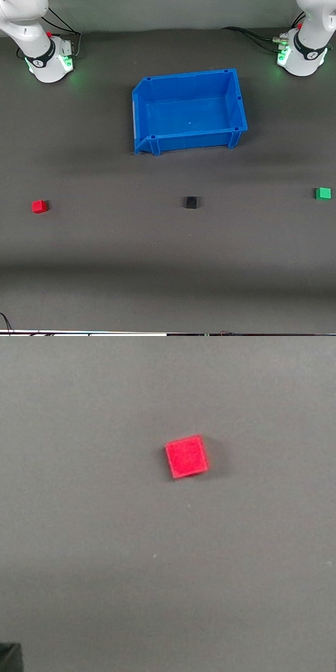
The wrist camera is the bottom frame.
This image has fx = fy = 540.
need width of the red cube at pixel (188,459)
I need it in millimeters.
I'd say 42 millimeters.
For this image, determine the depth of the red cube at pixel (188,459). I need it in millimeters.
Its depth is about 562 millimeters.
